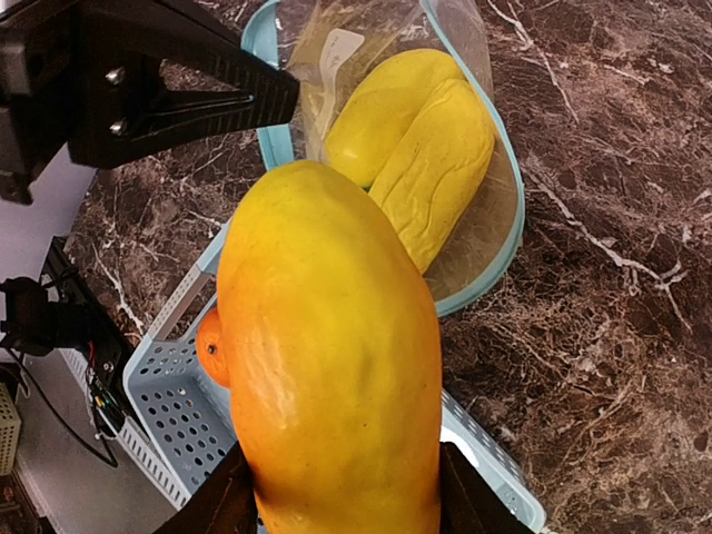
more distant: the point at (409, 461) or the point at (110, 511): the point at (110, 511)
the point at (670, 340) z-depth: 21.7 centimeters
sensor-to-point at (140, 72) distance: 10.9 centimeters
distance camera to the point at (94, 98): 9.9 centimeters
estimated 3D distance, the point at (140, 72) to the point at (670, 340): 36.3 centimeters
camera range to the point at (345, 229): 7.6 centimeters
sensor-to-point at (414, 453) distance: 7.0 centimeters
